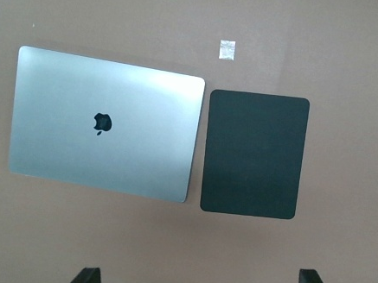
camera-to-small pale scrap near (x=225, y=50) distance (cm): 53.8
the surface at (x=336, y=117) distance from lens (cm): 53.1
camera range to the surface at (x=4, y=89) (cm): 58.5
range to the surface at (x=373, y=211) (cm): 54.2
the surface at (x=375, y=213) z-depth (cm): 54.2
the surface at (x=237, y=200) depth value (cm): 56.4
the surface at (x=336, y=117) / the small pale scrap near (x=225, y=50) distance (cm): 21.1
